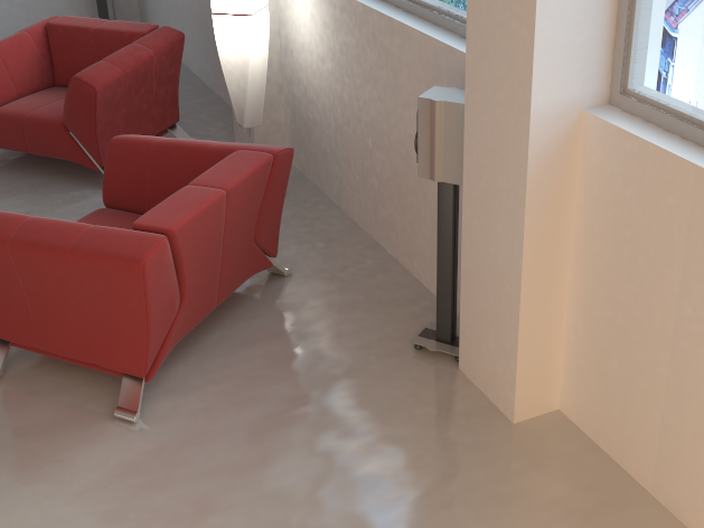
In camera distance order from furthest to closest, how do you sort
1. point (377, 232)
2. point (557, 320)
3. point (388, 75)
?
point (377, 232)
point (388, 75)
point (557, 320)

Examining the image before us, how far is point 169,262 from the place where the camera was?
3.67 metres

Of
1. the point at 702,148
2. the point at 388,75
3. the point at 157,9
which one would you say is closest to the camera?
the point at 702,148

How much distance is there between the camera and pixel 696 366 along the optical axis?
3037mm

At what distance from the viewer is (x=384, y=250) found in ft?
16.4

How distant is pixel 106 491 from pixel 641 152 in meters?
2.12

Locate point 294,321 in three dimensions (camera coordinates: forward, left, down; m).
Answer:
(4.42, 0.25, 0.26)

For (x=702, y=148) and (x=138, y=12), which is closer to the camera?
(x=702, y=148)

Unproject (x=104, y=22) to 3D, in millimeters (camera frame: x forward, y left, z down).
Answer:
(6248, 1585, -1546)

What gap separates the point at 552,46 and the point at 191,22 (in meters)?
4.80

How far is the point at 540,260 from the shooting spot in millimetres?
3450

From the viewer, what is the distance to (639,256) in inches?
124

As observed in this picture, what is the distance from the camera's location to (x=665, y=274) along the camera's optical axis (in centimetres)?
307

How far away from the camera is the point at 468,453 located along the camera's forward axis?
3.61 m

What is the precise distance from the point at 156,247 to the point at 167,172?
1.00 metres

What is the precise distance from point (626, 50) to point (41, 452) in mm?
2491

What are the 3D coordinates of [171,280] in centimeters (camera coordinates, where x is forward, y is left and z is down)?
(374, 68, 6)

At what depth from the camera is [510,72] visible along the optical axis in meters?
3.21

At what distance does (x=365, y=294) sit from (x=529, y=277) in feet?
4.16

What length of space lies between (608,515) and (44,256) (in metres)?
2.20

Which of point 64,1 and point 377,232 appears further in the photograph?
point 64,1

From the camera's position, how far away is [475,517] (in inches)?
131

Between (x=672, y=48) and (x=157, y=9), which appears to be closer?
(x=672, y=48)
